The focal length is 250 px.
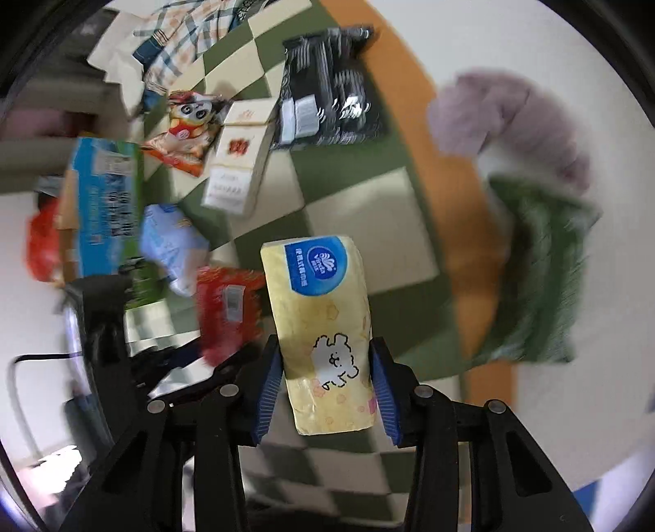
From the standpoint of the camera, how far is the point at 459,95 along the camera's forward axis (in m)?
0.09

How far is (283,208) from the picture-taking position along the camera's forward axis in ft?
0.60

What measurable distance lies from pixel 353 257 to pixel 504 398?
15.3 centimetres

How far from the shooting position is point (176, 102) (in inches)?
6.44

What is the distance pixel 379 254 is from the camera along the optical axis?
158 millimetres

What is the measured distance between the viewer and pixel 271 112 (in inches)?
6.61

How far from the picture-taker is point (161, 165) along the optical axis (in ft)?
0.80

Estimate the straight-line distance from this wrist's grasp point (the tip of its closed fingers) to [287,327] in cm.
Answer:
3.3

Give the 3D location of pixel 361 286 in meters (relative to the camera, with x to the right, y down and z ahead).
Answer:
(0.015, 0.004, 0.106)

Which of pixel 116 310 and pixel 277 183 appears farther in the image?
pixel 277 183

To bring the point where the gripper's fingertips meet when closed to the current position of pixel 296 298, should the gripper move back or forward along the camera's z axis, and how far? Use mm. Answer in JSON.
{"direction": "back", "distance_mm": 25}

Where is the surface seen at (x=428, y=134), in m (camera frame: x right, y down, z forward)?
(0.066, -0.092, 0.132)

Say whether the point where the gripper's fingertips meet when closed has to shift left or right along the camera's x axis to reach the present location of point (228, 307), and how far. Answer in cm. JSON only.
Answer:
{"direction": "left", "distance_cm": 6.7}

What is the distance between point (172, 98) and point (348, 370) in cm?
27.1

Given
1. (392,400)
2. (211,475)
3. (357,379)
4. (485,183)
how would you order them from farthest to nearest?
(485,183), (357,379), (392,400), (211,475)

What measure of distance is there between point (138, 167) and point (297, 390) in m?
0.37

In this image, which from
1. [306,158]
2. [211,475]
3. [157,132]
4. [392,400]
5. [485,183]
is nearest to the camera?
[211,475]

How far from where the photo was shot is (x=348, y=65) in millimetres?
128

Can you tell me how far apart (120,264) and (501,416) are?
0.35 m

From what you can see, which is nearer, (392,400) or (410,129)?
(392,400)

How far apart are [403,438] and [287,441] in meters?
0.21

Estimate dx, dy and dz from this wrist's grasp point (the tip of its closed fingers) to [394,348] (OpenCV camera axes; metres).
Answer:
(0.046, 0.011, 0.034)

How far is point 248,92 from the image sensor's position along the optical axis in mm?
180

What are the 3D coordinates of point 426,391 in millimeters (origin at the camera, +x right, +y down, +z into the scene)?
(33, 37, 71)

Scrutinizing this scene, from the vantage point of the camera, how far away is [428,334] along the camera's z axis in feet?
0.50

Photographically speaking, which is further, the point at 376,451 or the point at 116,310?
the point at 376,451

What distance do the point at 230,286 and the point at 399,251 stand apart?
113 millimetres
